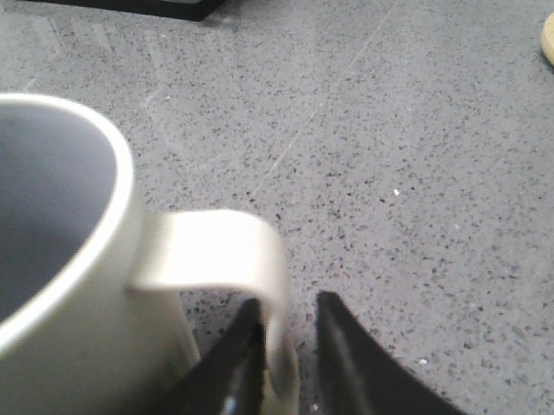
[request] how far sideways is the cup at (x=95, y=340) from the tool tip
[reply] Looks like 26 millimetres left.
